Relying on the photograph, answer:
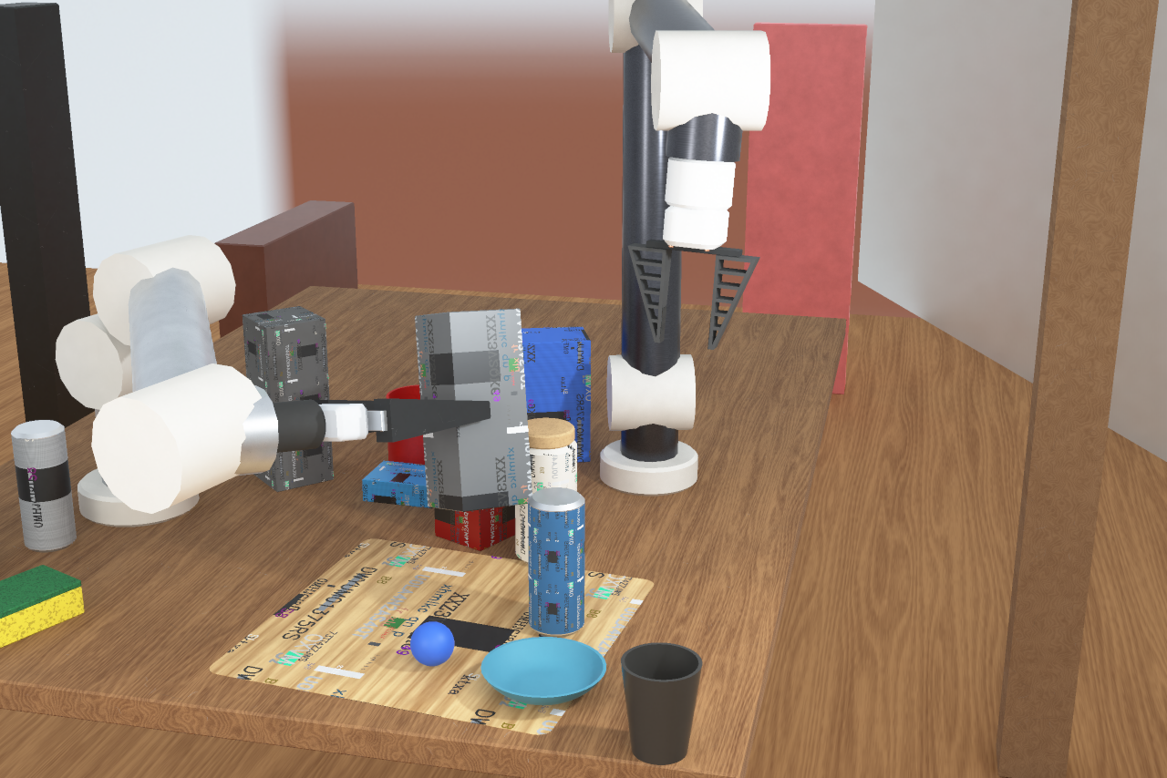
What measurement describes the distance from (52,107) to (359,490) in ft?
6.819

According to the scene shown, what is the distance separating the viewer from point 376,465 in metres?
1.815

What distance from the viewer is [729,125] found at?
131.9 centimetres

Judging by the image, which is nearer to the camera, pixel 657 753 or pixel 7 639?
pixel 657 753

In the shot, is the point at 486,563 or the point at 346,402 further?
the point at 486,563

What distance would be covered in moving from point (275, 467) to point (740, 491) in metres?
0.548

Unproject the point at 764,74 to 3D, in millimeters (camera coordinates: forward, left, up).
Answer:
(1296, -160, 278)

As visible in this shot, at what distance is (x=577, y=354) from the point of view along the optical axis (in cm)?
178.5

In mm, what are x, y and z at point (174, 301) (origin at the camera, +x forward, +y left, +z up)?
(1440, 402, 86)

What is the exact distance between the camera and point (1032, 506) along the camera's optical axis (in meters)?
2.519

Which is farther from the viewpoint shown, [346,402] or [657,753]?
[346,402]

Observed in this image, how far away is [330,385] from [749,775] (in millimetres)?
1131

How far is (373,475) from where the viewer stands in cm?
170.8

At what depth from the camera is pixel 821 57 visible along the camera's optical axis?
4549mm

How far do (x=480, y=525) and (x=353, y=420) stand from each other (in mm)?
297

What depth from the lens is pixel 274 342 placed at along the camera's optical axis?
167.9 centimetres

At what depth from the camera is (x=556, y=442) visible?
148.8 centimetres
